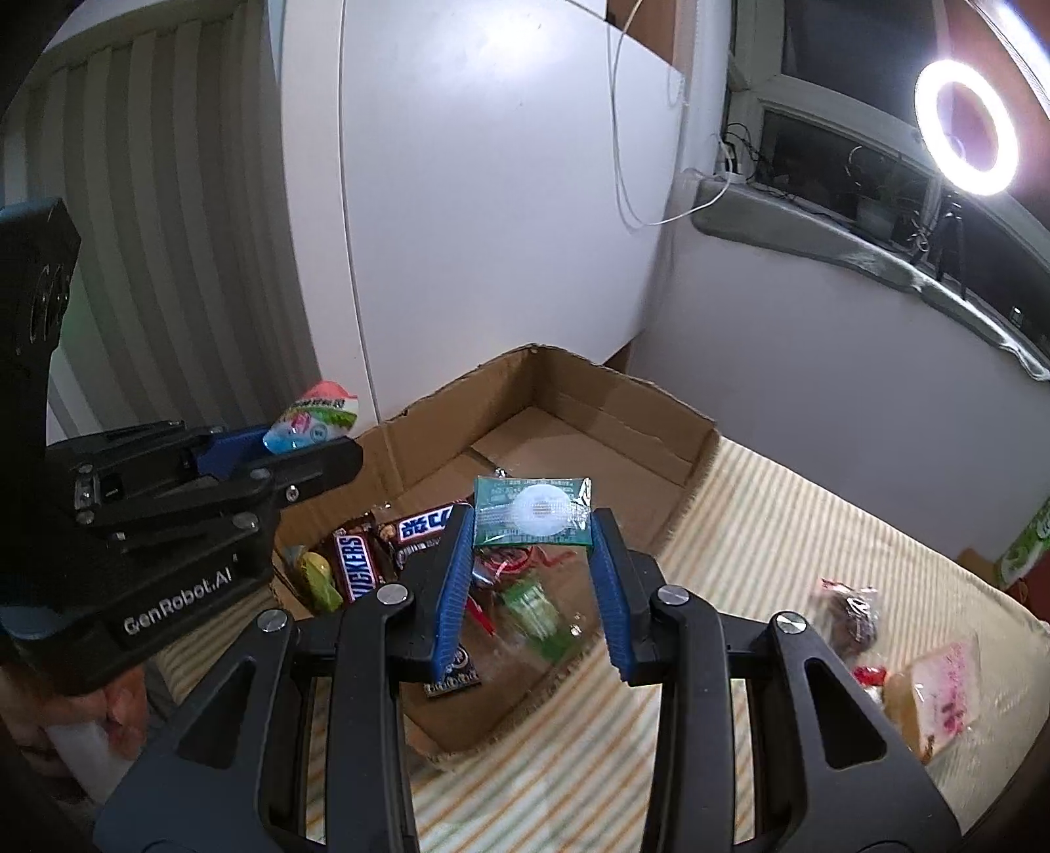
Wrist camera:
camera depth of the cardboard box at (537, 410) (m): 0.34
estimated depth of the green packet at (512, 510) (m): 0.11
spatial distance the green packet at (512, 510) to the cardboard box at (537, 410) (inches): 9
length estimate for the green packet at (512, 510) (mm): 32
